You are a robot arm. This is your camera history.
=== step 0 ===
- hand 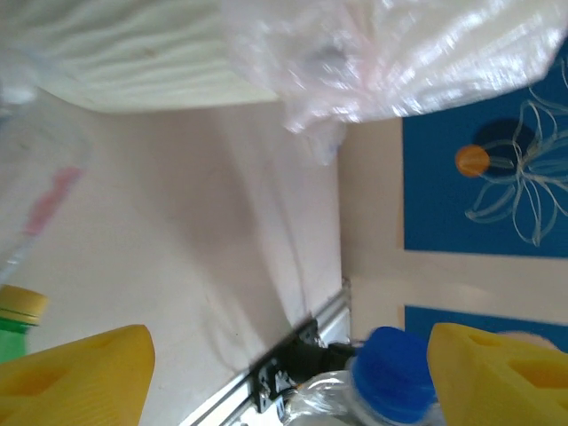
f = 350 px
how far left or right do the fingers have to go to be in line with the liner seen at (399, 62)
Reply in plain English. It's 4 cm right.
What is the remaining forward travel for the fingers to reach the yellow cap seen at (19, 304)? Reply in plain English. The yellow cap seen at (19, 304): 9 cm.
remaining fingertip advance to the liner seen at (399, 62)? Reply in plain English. 7 cm forward.
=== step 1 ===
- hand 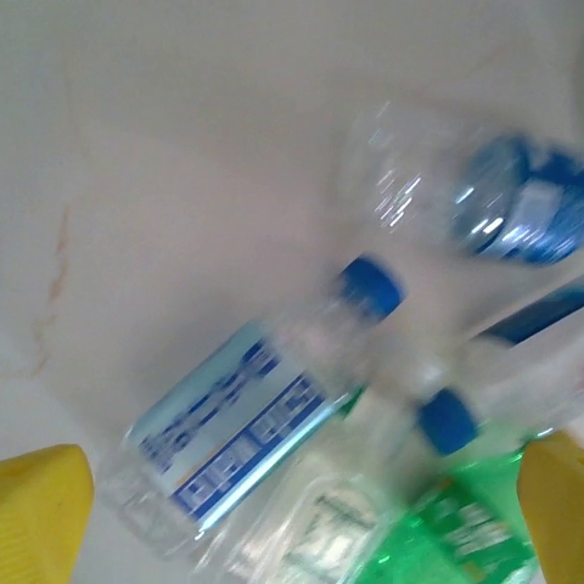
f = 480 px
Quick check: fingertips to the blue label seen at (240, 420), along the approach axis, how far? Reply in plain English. It's 9 cm.
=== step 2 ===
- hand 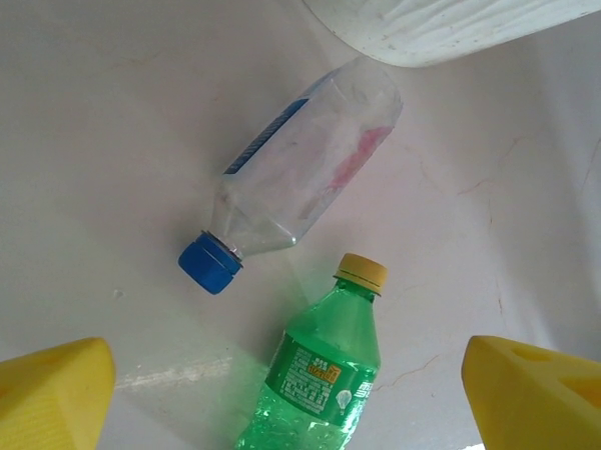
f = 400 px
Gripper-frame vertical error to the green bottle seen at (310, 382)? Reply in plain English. A correction of 11 cm down.
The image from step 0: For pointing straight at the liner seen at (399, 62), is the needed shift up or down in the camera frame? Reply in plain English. Head up to aim at the liner seen at (399, 62).
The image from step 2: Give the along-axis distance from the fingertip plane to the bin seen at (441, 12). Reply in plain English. Roughly 17 cm ahead of the tips.
